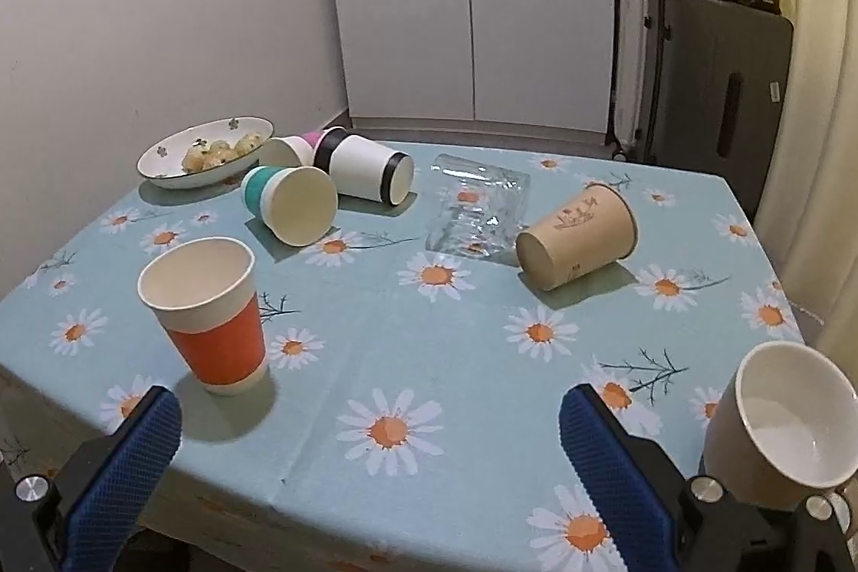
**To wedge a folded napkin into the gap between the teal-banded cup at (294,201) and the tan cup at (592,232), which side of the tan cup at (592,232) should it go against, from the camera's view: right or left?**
left

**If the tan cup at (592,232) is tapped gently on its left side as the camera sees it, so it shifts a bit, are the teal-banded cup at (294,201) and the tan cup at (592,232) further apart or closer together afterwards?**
further apart

